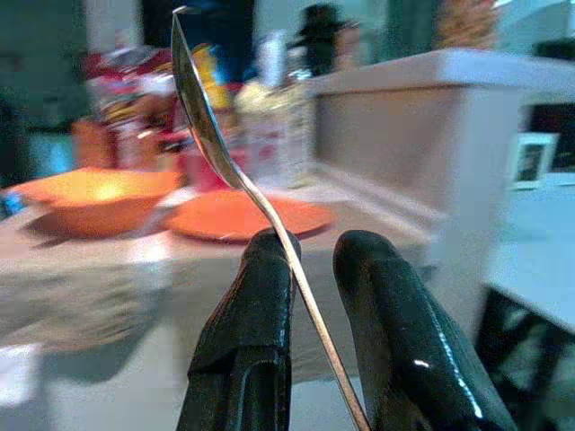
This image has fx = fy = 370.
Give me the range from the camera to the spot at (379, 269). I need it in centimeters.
7.5
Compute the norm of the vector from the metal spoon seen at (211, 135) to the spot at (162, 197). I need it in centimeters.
39.7
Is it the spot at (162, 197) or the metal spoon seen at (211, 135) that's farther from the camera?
spot at (162, 197)
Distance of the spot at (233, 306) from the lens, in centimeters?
6.7
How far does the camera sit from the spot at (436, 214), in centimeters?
49.5
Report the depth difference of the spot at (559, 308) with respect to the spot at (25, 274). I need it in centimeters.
14.8
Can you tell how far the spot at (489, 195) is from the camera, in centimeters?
49.0
